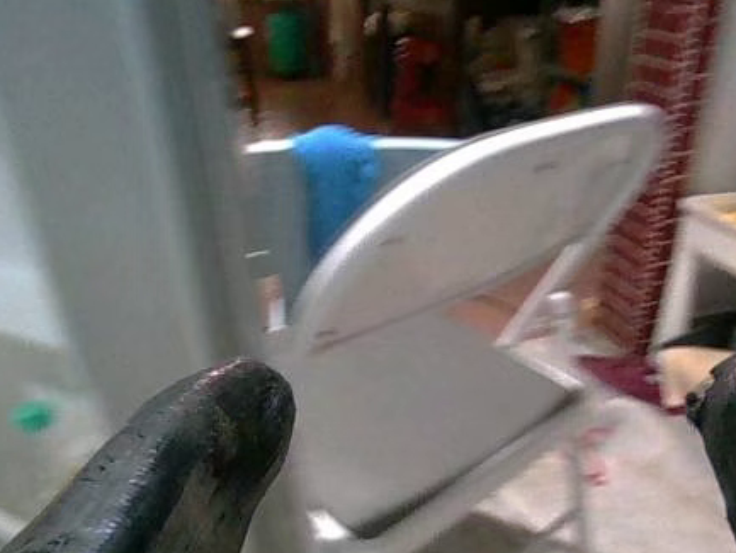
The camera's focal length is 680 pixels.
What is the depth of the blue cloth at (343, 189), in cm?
94.2
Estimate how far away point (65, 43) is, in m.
0.356
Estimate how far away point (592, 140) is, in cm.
54.0
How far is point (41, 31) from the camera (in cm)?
34.6
